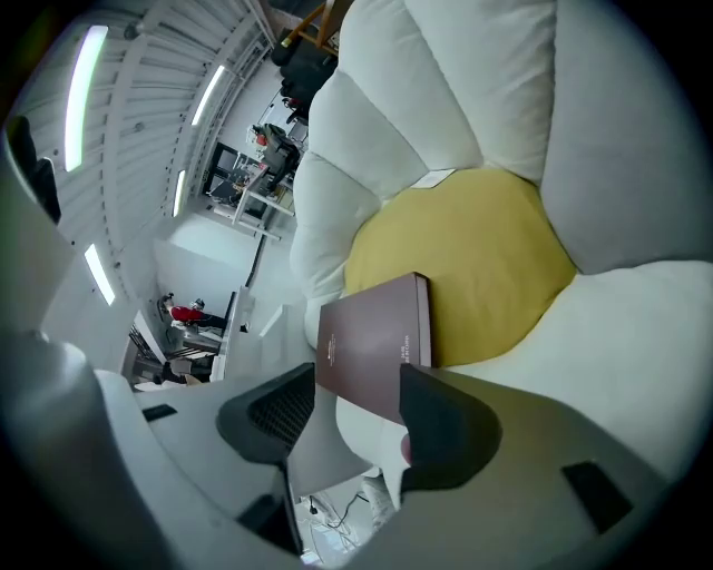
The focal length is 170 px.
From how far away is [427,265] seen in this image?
20.0cm

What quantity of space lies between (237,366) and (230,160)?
5982mm

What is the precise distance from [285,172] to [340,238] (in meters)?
2.36

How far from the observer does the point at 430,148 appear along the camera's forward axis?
0.24 metres

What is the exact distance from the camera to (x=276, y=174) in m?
2.01

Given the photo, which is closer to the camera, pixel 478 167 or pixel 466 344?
pixel 466 344

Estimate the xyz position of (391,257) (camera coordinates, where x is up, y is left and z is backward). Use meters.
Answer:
(0.046, -0.057, -0.260)

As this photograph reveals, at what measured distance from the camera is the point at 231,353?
0.25m

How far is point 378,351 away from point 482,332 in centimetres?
11.0

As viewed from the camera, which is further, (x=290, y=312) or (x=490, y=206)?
(x=290, y=312)

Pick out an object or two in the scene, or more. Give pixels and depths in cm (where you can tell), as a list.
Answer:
- white shell-shaped armchair (446, 100)
- yellow seat cushion (479, 256): 15.2 cm

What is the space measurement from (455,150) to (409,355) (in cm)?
31.2

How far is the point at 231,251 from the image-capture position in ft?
12.32

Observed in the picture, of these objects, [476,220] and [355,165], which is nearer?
[476,220]

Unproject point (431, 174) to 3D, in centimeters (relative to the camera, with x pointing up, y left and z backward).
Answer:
(21.6, -14.6, -27.4)

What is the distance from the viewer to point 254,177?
2.12m

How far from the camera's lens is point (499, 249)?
0.453 feet

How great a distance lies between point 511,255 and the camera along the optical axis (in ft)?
0.42
